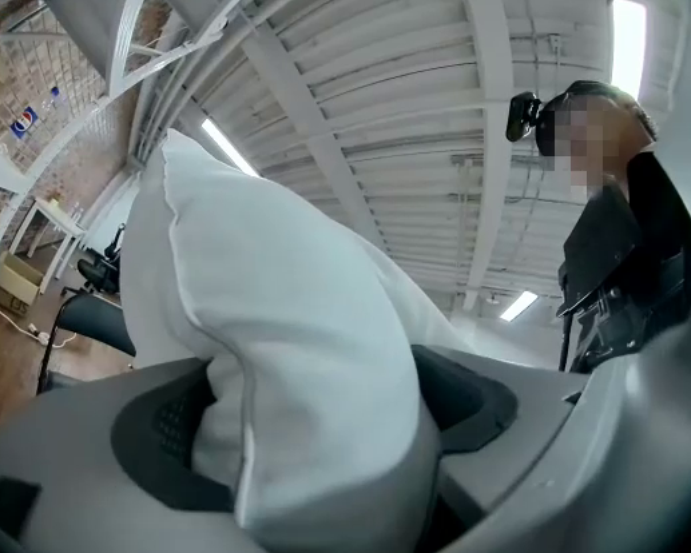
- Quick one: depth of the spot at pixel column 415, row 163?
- I'd estimate 74.7 inches.
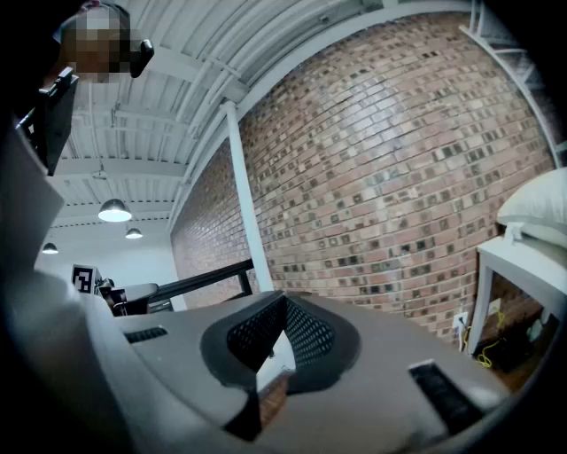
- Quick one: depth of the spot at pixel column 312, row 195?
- I'd estimate 29.8 inches.
